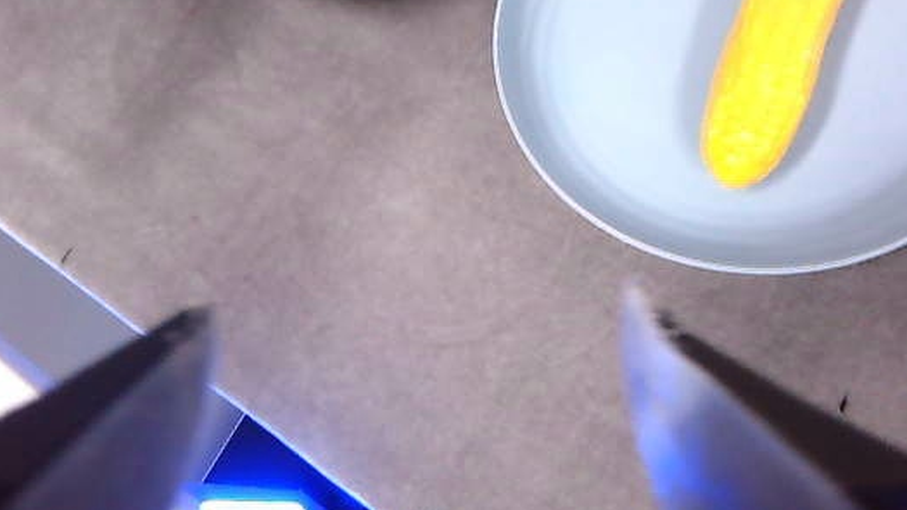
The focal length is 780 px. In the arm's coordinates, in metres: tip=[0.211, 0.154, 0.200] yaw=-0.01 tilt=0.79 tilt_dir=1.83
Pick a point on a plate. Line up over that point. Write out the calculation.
Plate: at (619, 104)
Going straight down, the gripper lands at: (541, 415)
Gap right in the picture ≈ 0.040 m
Gap up in the picture ≈ 0.124 m
Picture right, in the arm's axes = (cos(yaw), sin(yaw)) = (cos(-0.01), sin(-0.01)) = (1.000, -0.010)
Picture up, in the arm's axes = (-sin(yaw), cos(yaw)) = (0.010, 1.000)
Move = gap right × picture right + gap up × picture up = 0.040 × (1.000, -0.010) + 0.124 × (0.010, 1.000) = (0.041, 0.124) m
Target = tip + move = (0.211, 0.154) + (0.041, 0.124) = (0.252, 0.278) m
Length of the move = √(0.041² + 0.124²) = 0.131 m
Lined up before moving (within 0.02 m)? 0.131 ≥ 0.02, so no
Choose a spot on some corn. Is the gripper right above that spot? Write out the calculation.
Corn: at (790, 19)
Going straight down, the gripper lands at: (541, 415)
Gap right in the picture ≈ 0.102 m
Gap up in the picture ≈ 0.133 m
Picture right, in the arm's axes = (cos(yaw), sin(yaw)) = (cos(-0.01), sin(-0.01)) = (1.000, -0.010)
Picture up, in the arm's axes = (-sin(yaw), cos(yaw)) = (0.010, 1.000)
Move = gap right × picture right + gap up × picture up = 0.102 × (1.000, -0.010) + 0.133 × (0.010, 1.000) = (0.103, 0.132) m
Target = tip + move = (0.211, 0.154) + (0.103, 0.132) = (0.314, 0.286) m
Length of the move = √(0.103² + 0.132²) = 0.167 m
Lined up (within 0.02 m)? 0.167 ≥ 0.02, so no
